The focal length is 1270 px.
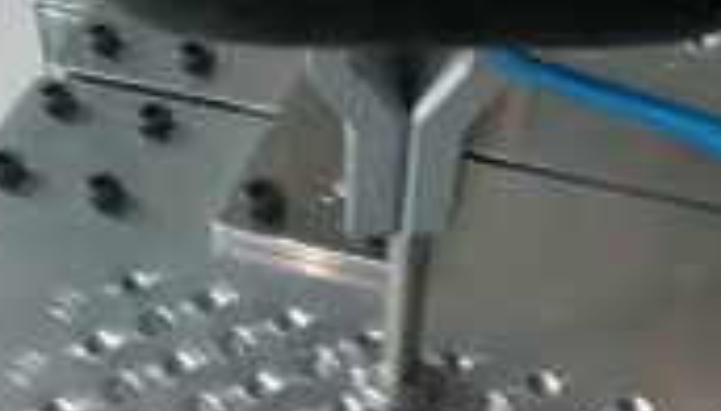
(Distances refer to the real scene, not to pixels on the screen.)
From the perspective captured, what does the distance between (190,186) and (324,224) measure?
0.040 m

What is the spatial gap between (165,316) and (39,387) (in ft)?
0.112

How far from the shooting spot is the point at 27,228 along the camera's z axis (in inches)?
12.74

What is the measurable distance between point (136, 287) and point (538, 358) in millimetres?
98

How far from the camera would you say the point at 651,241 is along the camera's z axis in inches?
12.73

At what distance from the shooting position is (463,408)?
28.6 centimetres

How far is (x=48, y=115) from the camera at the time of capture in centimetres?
35.4

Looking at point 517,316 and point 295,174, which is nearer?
point 517,316

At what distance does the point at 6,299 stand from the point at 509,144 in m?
0.138

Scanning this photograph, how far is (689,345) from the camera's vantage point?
0.982ft

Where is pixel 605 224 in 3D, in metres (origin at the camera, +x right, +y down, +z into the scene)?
(0.062, 0.005, 0.327)

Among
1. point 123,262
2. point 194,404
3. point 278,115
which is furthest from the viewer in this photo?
point 278,115

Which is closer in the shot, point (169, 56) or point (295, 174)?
point (295, 174)

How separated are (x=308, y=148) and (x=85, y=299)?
7.2 centimetres

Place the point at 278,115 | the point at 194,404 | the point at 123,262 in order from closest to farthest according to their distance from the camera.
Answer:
the point at 194,404 → the point at 123,262 → the point at 278,115

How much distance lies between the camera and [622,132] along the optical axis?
352mm

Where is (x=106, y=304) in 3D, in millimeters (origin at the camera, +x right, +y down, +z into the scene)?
(-61, 24, 305)

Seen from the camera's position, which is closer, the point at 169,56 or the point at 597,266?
the point at 597,266

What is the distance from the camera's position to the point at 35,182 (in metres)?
0.335

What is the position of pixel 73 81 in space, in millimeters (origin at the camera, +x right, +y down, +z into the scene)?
(-83, -36, 366)

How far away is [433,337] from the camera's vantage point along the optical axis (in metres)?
0.300

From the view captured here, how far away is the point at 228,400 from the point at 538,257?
3.39 inches

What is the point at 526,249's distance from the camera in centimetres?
32.0
